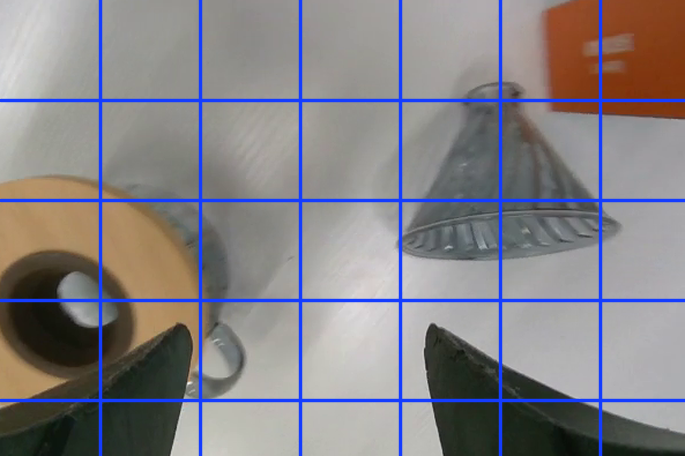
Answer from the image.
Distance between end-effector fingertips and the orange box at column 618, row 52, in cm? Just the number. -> 18.2
